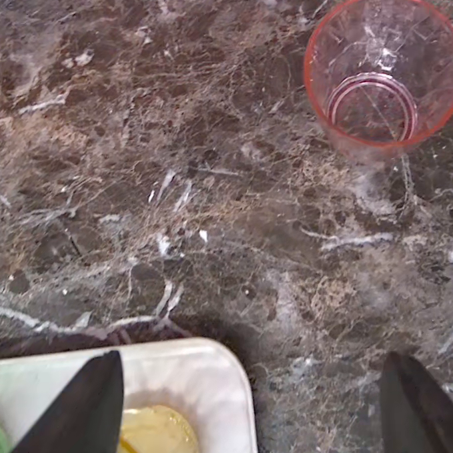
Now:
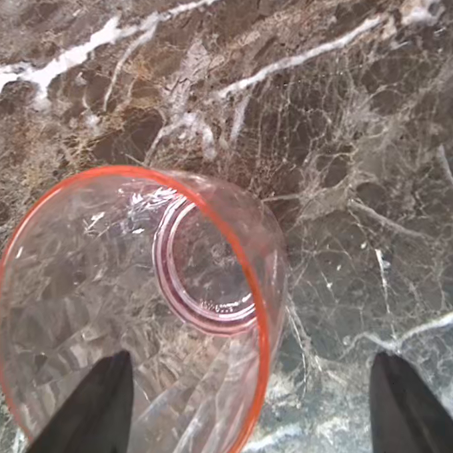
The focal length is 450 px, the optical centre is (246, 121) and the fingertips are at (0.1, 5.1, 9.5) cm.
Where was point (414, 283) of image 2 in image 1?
out of view
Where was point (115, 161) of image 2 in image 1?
[310, 48]
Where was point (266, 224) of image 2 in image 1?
[409, 109]
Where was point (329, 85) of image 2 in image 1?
out of view
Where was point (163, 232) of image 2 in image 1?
[334, 95]
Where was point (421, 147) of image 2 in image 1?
out of view
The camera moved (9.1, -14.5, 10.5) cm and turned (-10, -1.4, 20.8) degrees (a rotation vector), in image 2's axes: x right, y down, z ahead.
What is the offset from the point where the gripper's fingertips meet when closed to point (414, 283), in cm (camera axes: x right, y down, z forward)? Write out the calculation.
Same point in image 1: out of view, so can't triangulate
Depth by eye ≈ 18.5 cm
Right of the camera ≈ 6.9 cm
Down from the camera ≈ 6.2 cm
Offset = (right, down, depth) - fingertips = (6.9, 6.2, 18.5) - (0.1, 5.1, 9.5) = (6.8, 1.1, 9.0) cm
Between the fingers? no
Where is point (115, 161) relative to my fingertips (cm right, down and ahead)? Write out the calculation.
Same point in image 1: (310, 48)
Lens distortion: small
Corrected for the turn = (310, 48) rotated by (10, 1.4, -20.8) degrees = (278, -56)
Disparity in y = -56 - 161 = -217 px
Pixels from centre = -56 - 121 = -177 px
Depth = (focal length × move down - pixels from centre × move ahead) / disparity = (450 × (-14.5) - (-177) × 10.5) / (-217) = (-6525 - (-1858.5)) / (-217) = -4666.5 / (-217) = 21.5 cm
Right of the camera = (x - centre x) × depth / focal length = (115 - 246) × 21.5 / 450 = -6.3 cm
Down from the camera = (y - centre y) × depth / focal length = (161 - 121) × 21.5 / 450 = 1.9 cm
Offset = (right, down, depth) - fingertips = (-6.3, 1.9, 21.5) - (0.1, 5.1, 9.5) = (-6.4, -3.2, 12.0) cm
Between the fingers? no
